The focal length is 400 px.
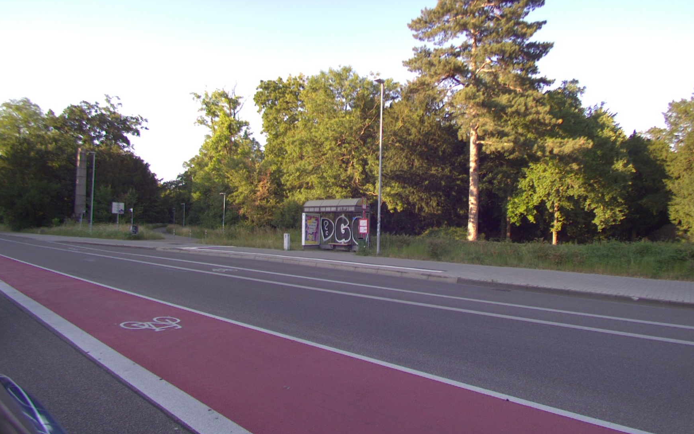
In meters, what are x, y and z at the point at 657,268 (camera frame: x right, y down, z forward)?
(10.08, 1.61, 12.89)

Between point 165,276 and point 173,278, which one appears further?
point 165,276

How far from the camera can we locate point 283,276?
12462mm

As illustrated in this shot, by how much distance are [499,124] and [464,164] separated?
62.8 ft

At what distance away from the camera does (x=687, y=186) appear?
32734mm

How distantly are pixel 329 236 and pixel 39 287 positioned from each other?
15944mm

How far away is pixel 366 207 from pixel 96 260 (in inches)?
488

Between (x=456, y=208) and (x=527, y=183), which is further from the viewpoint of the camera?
(x=456, y=208)

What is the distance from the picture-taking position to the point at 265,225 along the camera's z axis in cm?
3796

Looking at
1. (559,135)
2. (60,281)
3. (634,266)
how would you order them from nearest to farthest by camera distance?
(60,281), (634,266), (559,135)

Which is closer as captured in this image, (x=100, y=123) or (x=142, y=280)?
(x=142, y=280)

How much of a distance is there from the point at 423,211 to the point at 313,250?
79.1 feet

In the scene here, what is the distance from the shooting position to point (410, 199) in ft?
146

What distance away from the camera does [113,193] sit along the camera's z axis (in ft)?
189

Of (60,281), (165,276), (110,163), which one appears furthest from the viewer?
(110,163)

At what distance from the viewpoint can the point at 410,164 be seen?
50.6m

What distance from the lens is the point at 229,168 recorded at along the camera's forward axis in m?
39.5

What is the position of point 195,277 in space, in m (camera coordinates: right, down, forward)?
(-4.36, 1.70, 11.46)

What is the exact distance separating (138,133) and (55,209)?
1855 centimetres

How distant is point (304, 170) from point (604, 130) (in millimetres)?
29973

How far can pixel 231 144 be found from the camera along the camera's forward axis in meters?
55.2

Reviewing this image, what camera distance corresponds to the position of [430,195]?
44605mm

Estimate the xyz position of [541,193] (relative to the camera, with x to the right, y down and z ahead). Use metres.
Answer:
(18.74, -2.18, 38.01)
